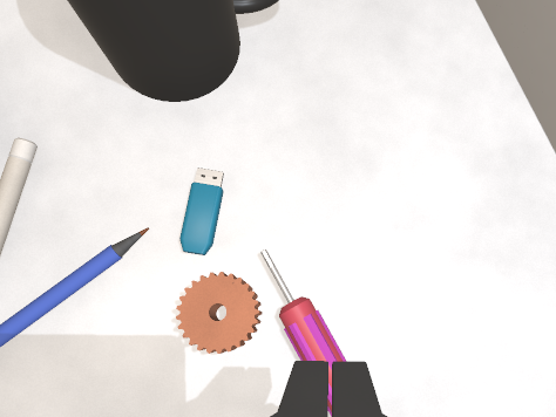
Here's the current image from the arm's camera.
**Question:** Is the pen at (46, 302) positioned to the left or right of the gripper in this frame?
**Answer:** left

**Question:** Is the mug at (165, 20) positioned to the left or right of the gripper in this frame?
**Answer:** left

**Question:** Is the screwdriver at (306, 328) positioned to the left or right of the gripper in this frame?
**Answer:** left

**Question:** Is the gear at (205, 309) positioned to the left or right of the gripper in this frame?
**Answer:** left

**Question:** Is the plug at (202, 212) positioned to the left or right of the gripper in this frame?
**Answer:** left

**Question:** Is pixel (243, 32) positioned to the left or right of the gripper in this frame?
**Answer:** left

